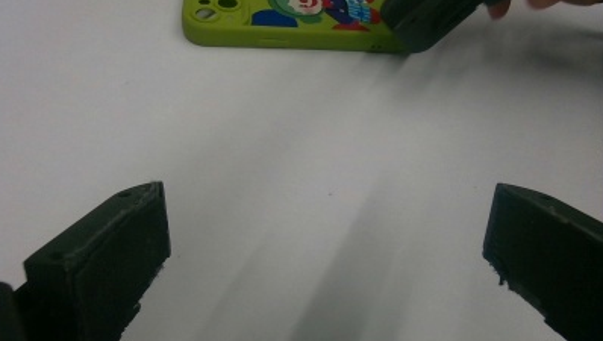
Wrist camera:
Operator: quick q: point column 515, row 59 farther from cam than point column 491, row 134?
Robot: Yep
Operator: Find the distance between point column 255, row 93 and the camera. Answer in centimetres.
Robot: 18.5
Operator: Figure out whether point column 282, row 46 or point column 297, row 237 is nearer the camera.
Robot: point column 297, row 237
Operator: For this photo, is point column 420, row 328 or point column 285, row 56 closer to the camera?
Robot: point column 420, row 328
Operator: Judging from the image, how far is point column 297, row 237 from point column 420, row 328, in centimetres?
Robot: 6.1
